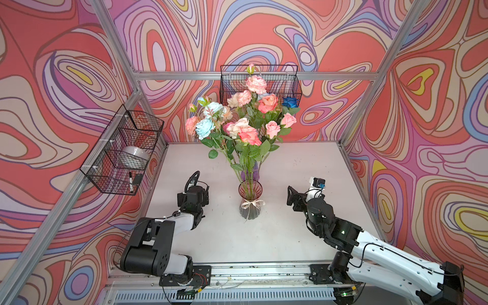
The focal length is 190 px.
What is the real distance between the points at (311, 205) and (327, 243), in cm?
11.8
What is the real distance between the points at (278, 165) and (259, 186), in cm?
36.0
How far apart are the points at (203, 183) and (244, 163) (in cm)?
25.0
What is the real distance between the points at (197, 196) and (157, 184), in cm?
42.4
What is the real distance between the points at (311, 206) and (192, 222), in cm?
40.3
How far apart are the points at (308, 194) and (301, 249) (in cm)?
32.2
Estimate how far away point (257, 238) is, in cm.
84.4
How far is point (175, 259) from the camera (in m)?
0.573
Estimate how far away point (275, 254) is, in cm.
81.0
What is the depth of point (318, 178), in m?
0.651
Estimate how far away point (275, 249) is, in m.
0.817
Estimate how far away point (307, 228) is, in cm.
64.0
